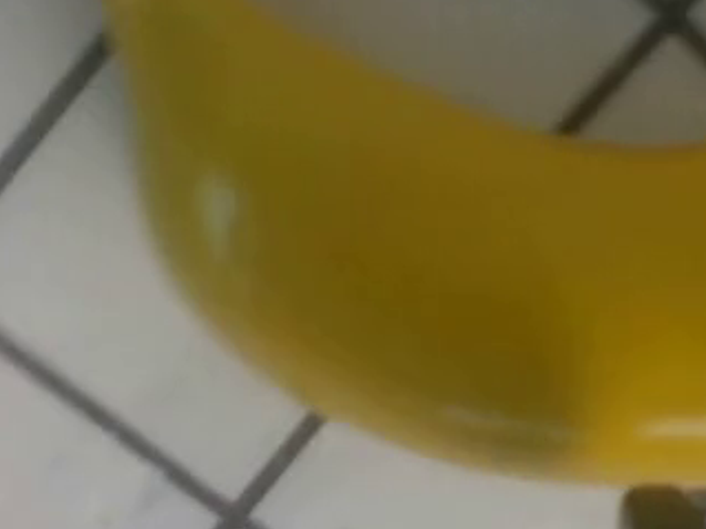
How far into the scene is the surface at (x=476, y=244), counting from the camera?
=> The surface at (x=476, y=244) sits about 0.148 meters away.
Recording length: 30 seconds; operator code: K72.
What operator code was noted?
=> The operator code was K72.
Depth estimate for the banana at (x=600, y=304), please.
=> I'd estimate 0.146 meters.
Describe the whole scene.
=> A smooth, curved yellow object that looks like a banana fills much of the close-up view and runs off its edges. It lies on pale tiles separated by dark diagonal grout lines. The picture is slightly blurry, and a small dark shape shows at the bottom right corner.
Guess how far the surface at (x=235, y=423) is from the lens.
=> Estimated at 0.183 meters.
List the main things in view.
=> A yellow banana-shaped object, tiles
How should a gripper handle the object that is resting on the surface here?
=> Close gently around its curved middle and lift it slowly, so it isn't squashed or dropped.
Range to the surface at (x=507, y=249)?
=> The depth is 0.148 meters.
